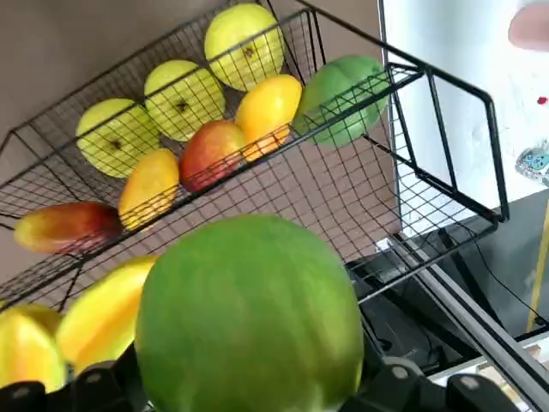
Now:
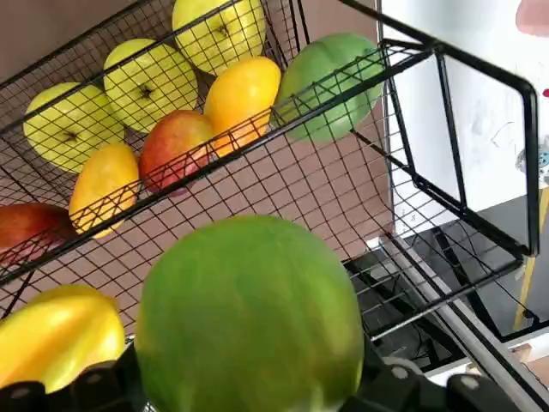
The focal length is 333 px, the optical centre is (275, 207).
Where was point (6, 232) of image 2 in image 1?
[70, 225]
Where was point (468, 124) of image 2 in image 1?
[468, 131]
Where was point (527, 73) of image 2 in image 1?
[520, 84]
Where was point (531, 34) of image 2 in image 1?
[522, 49]
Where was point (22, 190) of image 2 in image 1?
[67, 194]
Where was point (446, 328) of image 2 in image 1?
[452, 318]
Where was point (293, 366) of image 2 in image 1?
moved
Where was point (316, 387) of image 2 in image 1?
moved
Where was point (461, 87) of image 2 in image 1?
[460, 96]
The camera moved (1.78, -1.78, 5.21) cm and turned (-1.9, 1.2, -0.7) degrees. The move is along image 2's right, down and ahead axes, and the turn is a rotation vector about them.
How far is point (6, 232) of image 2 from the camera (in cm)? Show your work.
Same point in image 1: (70, 225)
Lens distortion: small
With the camera's turn undone = (70, 225) rotated by (1.9, -1.2, 0.7) degrees = (60, 212)
Disparity in x = 60 - 6 = 54 px
Pixels from centre = 60 - 275 = -215 px
Depth = (focal length * move right - pixels from centre * move ahead) / disparity = (333 * 1.78 - (-215) * 5.21) / 54 = (592.74 - (-1120.15)) / 54 = 1712.89 / 54 = 31.7 cm
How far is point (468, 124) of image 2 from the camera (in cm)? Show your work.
Same point in image 1: (468, 131)
Lens distortion: small
With the camera's turn undone = (468, 131) rotated by (1.9, -1.2, 0.7) degrees = (461, 123)
Disparity in x = 461 - 468 = -7 px, too small to triangulate
Estimated depth: about 60.0 cm
